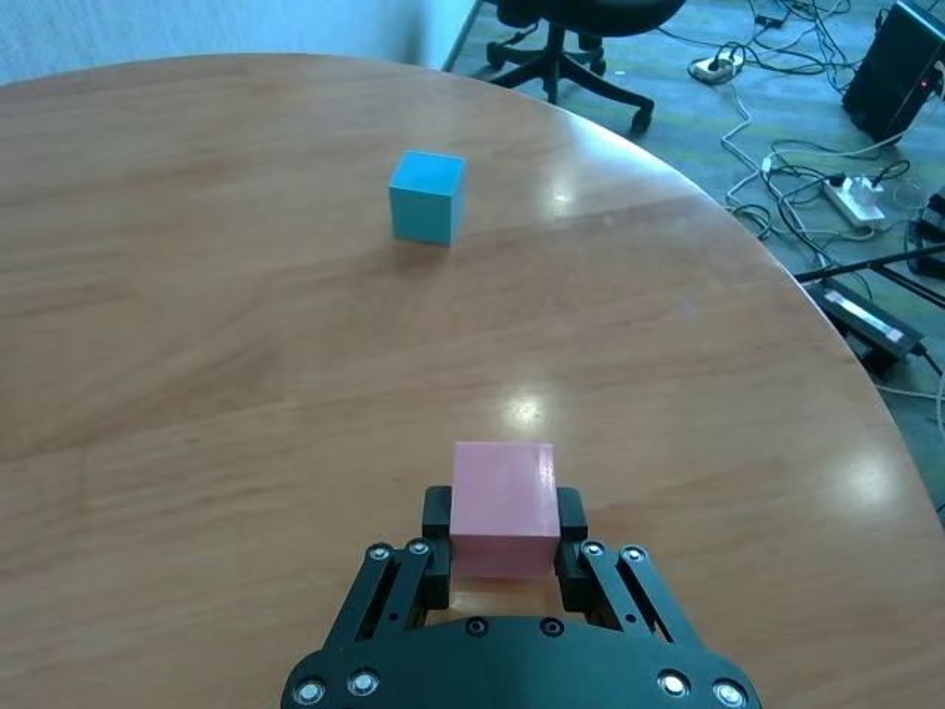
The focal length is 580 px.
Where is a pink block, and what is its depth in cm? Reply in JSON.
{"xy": [504, 516], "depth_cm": 15.7}
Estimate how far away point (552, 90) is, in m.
1.737
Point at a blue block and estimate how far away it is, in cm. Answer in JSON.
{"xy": [428, 195], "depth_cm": 26.4}
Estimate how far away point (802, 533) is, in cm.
19.8
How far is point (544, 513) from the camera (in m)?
0.157
